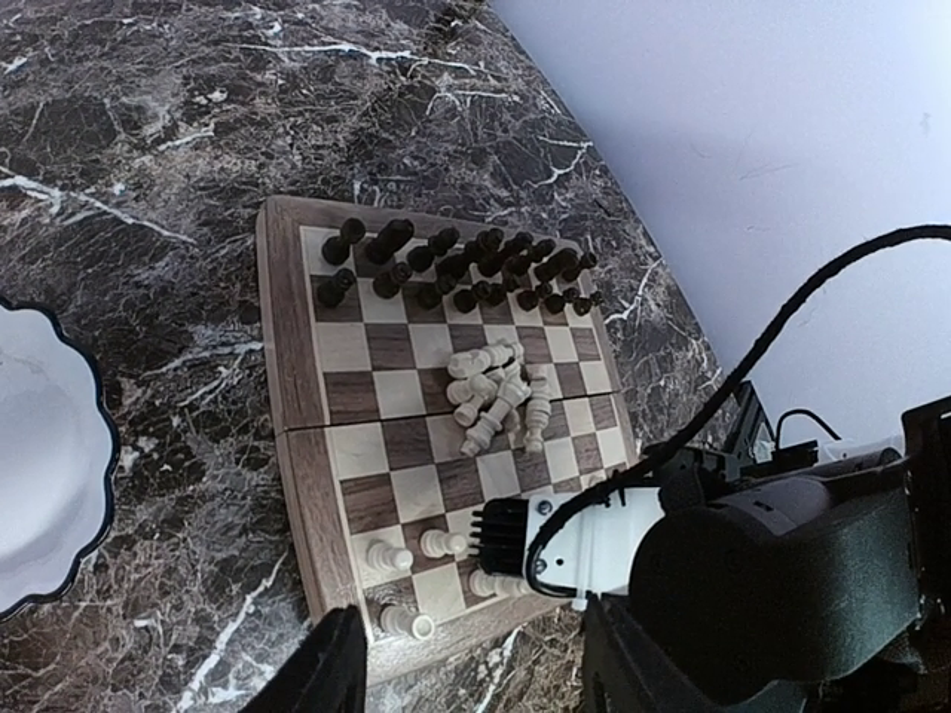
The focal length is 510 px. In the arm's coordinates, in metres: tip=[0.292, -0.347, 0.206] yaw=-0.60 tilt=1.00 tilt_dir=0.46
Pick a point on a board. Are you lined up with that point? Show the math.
Board: pixel (375, 471)
Where the gripper would land if lowered vertically: (251, 582)
Offset right in the picture ≈ 0.058 m
Offset up in the picture ≈ 0.064 m
Picture right, in the arm's axes = (cos(yaw), sin(yaw)) = (cos(-0.60), sin(-0.60)) = (0.825, -0.565)
Picture up, in the arm's axes = (-sin(yaw), cos(yaw)) = (0.565, 0.825)
Move = offset right × picture right + offset up × picture up = 0.058 × (0.825, -0.565) + 0.064 × (0.565, 0.825) = (0.084, 0.020) m
Goal = tip + move = (0.292, -0.347) + (0.084, 0.020) = (0.376, -0.327) m
Length of the move = √(0.084² + 0.020²) = 0.086 m
Lined up (within 0.02 m)? 0.086 ≥ 0.02, so no
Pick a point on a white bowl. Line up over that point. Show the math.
White bowl: pixel (57, 430)
Where the gripper would land if lowered vertically: (251, 582)
Offset right in the picture ≈ -0.111 m
Offset up in the picture ≈ 0.059 m
Picture right, in the arm's axes = (cos(yaw), sin(yaw)) = (cos(-0.60), sin(-0.60)) = (0.825, -0.565)
Picture up, in the arm's axes = (-sin(yaw), cos(yaw)) = (0.565, 0.825)
Move = offset right × picture right + offset up × picture up = -0.111 × (0.825, -0.565) + 0.059 × (0.565, 0.825) = (-0.058, 0.111) m
Goal = tip + move = (0.292, -0.347) + (-0.058, 0.111) = (0.234, -0.236) m
Length of the move = √((-0.058)² + 0.111²) = 0.125 m
Already lined up (within 0.02 m)? 0.125 ≥ 0.02, so no
